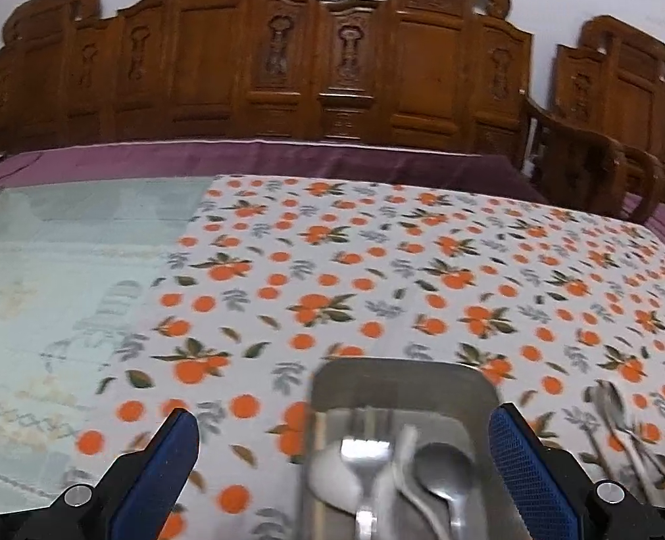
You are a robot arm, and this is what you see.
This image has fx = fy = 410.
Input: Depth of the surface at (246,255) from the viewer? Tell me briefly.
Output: The surface at (246,255) has a depth from the camera of 44.4 centimeters.
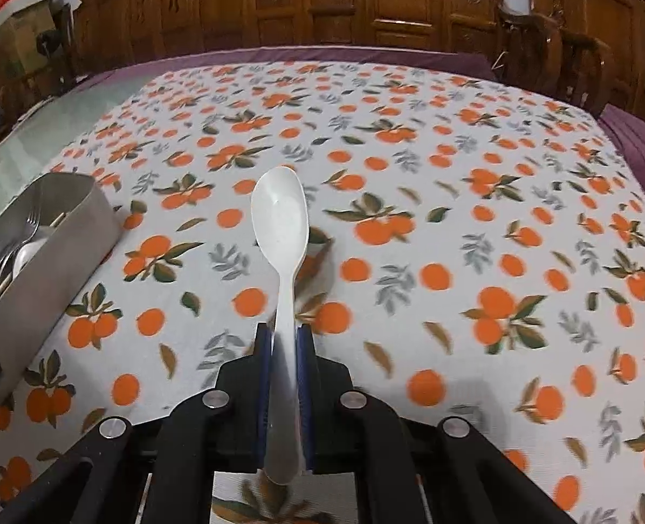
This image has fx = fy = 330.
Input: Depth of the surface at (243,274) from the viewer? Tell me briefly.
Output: The surface at (243,274) has a depth from the camera of 21.5 centimeters.
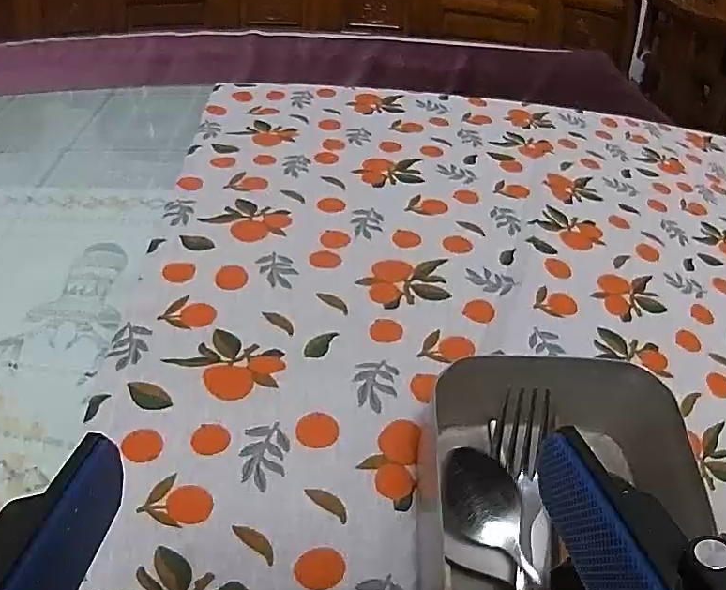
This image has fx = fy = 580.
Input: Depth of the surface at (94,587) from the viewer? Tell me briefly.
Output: The surface at (94,587) has a depth from the camera of 20.8 centimeters.
